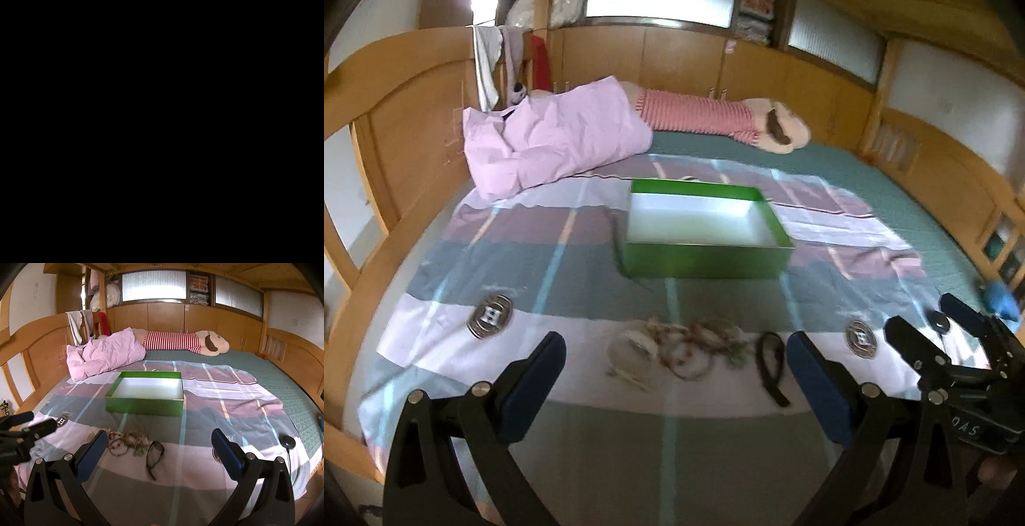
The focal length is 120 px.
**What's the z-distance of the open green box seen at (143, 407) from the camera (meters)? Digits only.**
0.416

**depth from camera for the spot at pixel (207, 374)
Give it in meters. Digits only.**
0.688

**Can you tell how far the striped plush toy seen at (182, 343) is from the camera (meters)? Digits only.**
1.047

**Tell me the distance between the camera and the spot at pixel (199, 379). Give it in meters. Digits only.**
0.643

